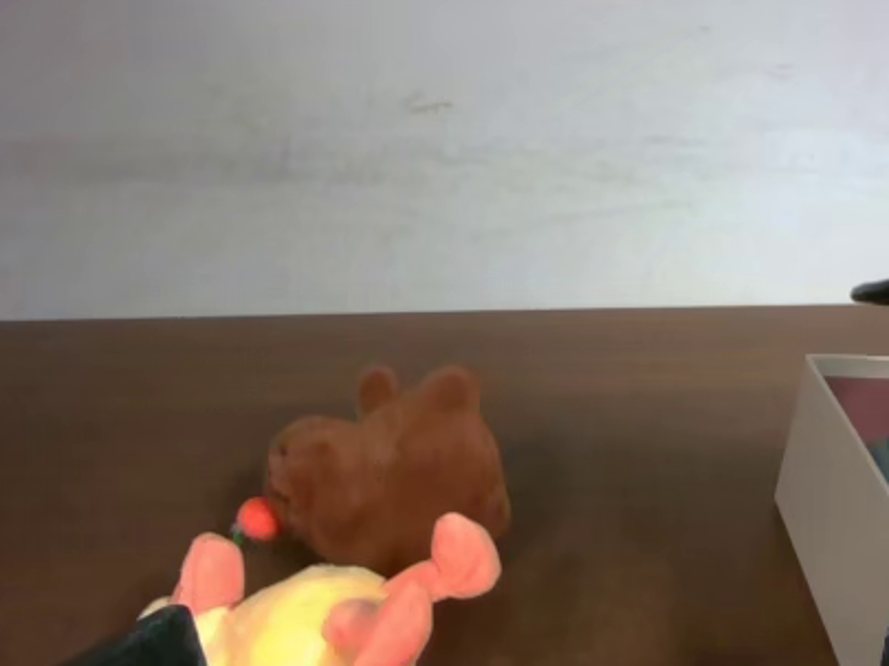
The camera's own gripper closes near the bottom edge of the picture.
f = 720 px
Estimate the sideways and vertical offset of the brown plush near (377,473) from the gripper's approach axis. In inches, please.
Left: 3.1 inches, down: 4.1 inches.
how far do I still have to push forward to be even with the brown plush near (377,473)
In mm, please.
Approximately 202 millimeters.
